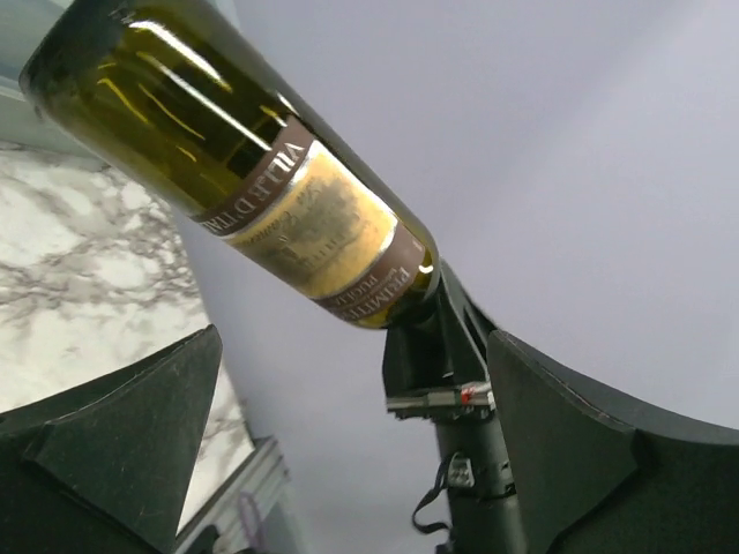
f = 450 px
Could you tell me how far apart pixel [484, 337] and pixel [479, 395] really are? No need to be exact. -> Straight line: 4 cm.
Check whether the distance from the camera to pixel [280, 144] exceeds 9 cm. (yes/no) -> Yes
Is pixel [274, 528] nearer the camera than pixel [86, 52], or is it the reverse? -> Pixel [86, 52].
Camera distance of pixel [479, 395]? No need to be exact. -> It's about 27 cm away.
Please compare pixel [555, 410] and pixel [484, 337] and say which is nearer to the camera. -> Pixel [555, 410] is nearer the lens.
